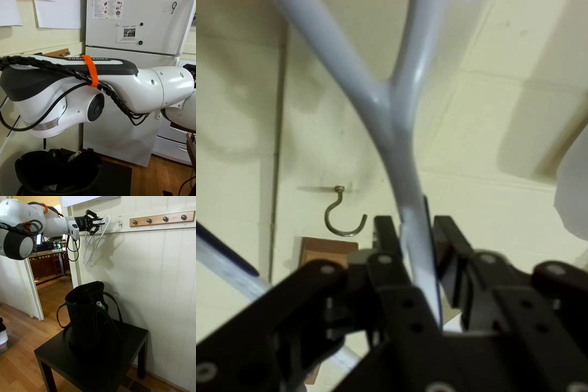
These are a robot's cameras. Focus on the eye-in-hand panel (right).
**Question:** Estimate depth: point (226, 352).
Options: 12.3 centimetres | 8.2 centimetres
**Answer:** 8.2 centimetres

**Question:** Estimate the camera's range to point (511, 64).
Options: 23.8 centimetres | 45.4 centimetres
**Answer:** 23.8 centimetres

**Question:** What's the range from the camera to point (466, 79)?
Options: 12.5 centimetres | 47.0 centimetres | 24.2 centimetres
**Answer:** 24.2 centimetres

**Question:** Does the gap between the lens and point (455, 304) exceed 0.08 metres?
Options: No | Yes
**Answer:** Yes

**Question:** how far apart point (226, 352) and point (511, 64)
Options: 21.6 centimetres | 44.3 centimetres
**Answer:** 21.6 centimetres

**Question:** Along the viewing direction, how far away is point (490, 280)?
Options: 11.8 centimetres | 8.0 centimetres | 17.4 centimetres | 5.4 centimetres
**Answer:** 11.8 centimetres

